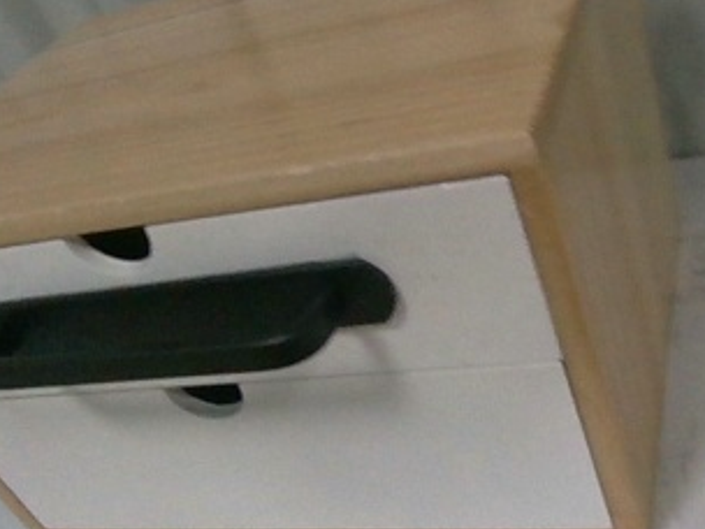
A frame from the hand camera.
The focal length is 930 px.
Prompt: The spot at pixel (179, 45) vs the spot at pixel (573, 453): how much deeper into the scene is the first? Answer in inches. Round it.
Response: 5

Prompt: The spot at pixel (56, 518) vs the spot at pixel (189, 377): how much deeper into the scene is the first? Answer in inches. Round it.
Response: 6

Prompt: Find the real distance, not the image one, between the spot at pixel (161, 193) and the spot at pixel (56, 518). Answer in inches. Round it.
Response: 10

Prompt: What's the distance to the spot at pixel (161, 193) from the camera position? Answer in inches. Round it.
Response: 13

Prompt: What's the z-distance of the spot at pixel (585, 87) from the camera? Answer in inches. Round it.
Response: 14

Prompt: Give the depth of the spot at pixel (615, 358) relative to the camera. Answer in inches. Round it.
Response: 14

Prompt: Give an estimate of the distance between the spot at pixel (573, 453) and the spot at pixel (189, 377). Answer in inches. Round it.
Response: 6

